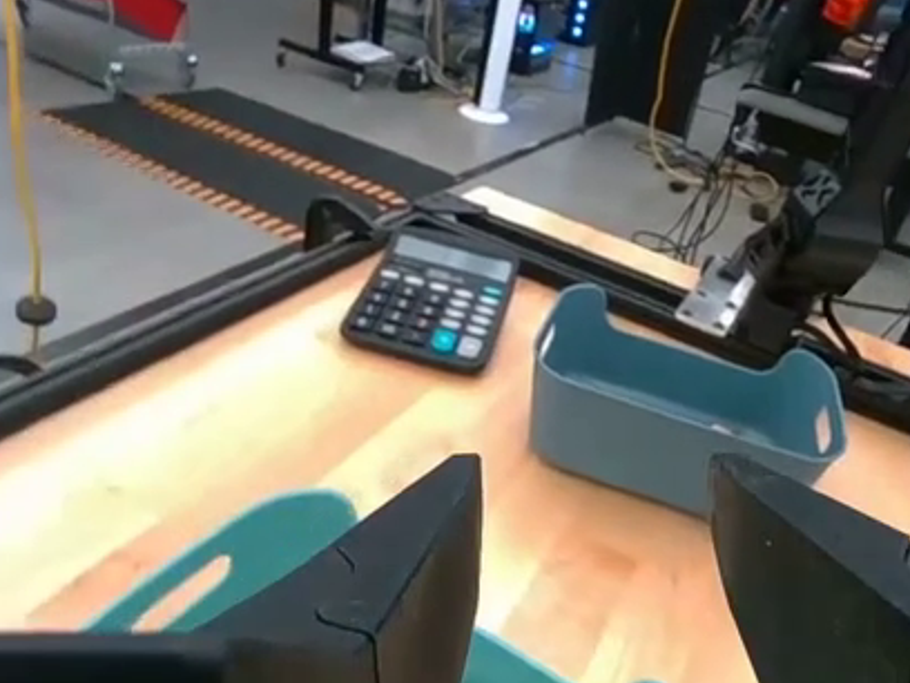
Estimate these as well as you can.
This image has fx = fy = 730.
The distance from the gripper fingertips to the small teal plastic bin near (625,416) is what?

33.2 centimeters

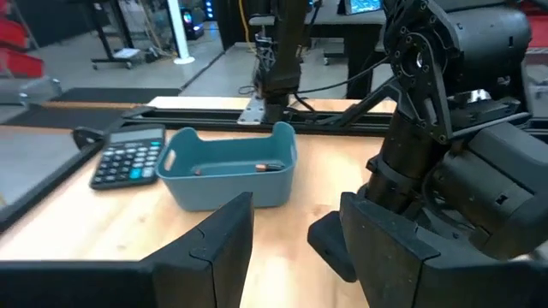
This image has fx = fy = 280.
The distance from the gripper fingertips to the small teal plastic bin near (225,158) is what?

41.8 centimeters

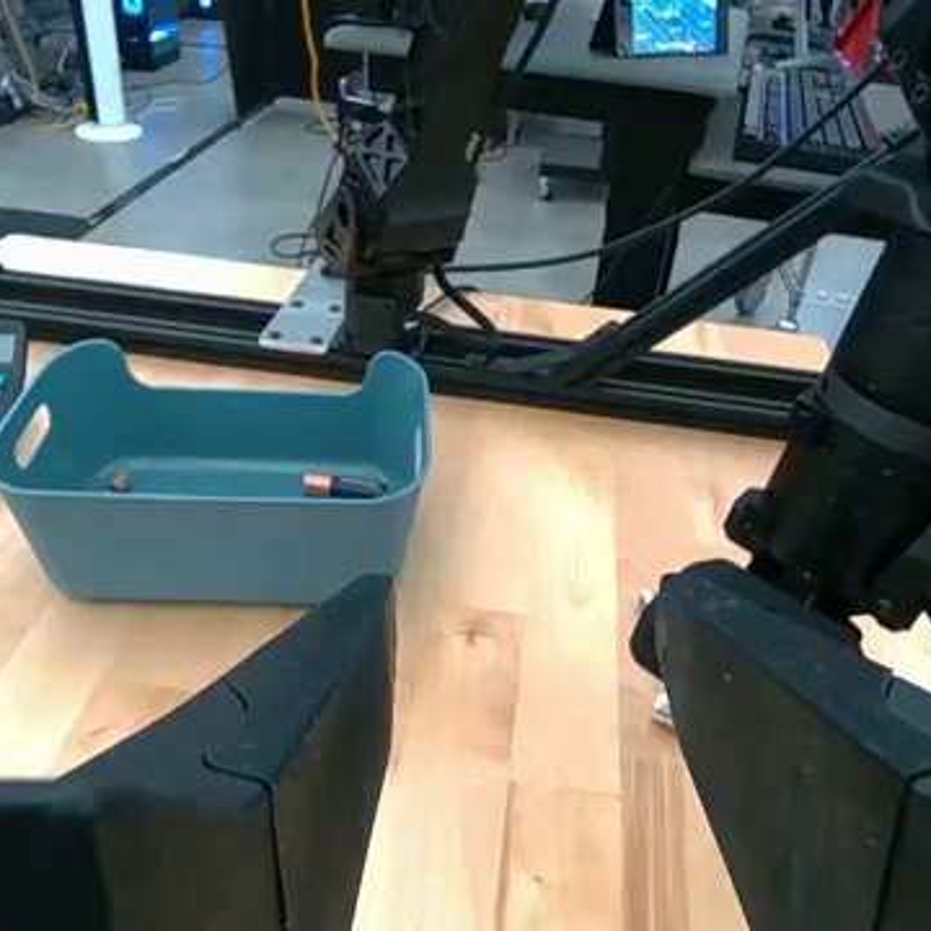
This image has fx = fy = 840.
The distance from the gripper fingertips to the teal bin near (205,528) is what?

29.0 centimeters

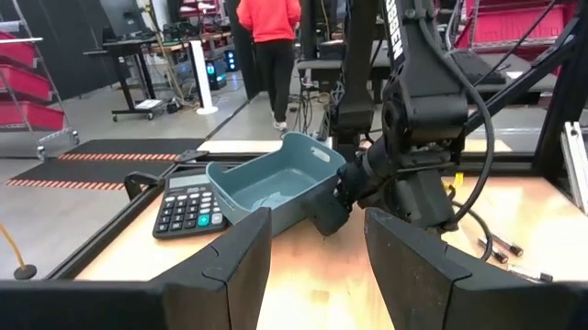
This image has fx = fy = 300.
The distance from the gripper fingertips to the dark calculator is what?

41.9 centimeters

